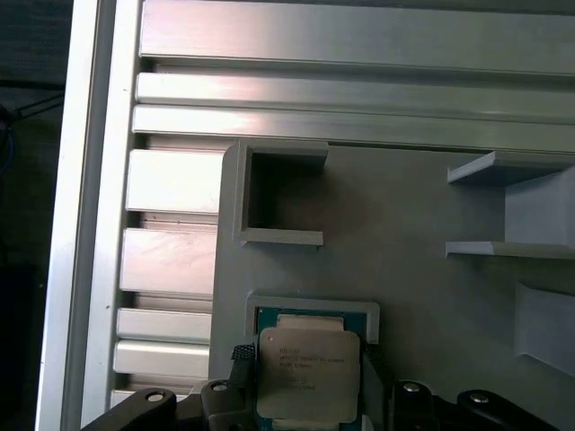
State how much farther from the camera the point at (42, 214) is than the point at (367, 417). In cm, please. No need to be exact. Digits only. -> 89
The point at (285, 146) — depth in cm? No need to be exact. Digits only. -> 13
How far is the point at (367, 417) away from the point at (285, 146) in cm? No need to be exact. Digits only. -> 12
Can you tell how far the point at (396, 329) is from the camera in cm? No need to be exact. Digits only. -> 16
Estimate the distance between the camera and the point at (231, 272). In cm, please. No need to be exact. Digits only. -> 17
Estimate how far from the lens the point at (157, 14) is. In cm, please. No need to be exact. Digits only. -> 18
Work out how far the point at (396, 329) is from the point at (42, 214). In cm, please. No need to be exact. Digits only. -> 116
